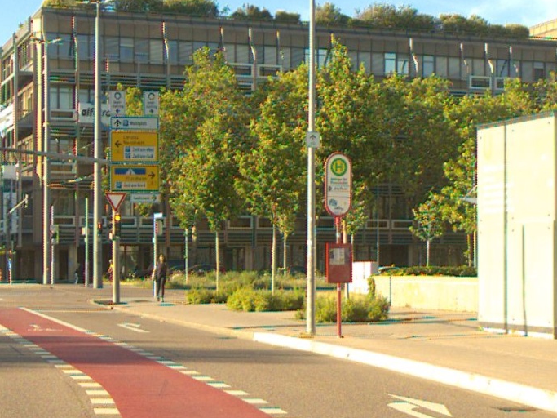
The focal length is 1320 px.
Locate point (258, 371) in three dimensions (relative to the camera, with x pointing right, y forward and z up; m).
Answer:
(-0.30, 19.10, -2.25)

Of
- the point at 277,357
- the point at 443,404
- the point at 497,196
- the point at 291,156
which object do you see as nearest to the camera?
the point at 443,404

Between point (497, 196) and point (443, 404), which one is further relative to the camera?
point (497, 196)

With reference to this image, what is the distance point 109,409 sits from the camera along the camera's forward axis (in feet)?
44.7

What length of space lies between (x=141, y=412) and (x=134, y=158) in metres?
38.3

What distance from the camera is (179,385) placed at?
53.6 ft

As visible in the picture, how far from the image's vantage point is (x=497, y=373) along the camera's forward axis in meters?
16.9

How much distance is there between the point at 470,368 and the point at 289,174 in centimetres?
2382

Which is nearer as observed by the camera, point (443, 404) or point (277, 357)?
point (443, 404)

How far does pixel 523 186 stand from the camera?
1052 inches

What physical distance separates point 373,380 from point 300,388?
1.56m

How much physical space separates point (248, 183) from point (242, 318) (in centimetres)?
738

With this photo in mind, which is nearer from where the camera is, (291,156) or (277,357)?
(277,357)

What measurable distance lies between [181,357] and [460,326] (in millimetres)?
9365

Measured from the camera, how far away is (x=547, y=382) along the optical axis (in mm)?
15637

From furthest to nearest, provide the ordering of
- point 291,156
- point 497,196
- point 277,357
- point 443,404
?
point 291,156, point 497,196, point 277,357, point 443,404

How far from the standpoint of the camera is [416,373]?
1922 centimetres

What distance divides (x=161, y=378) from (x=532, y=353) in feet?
23.7

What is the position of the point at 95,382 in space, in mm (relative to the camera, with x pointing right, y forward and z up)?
(-2318, 16627, -2100)

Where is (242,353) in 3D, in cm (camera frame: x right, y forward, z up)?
(-62, 2279, -239)

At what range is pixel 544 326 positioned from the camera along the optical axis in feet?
84.3

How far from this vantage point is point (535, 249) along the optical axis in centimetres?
2616

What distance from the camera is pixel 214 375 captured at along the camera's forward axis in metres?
18.2
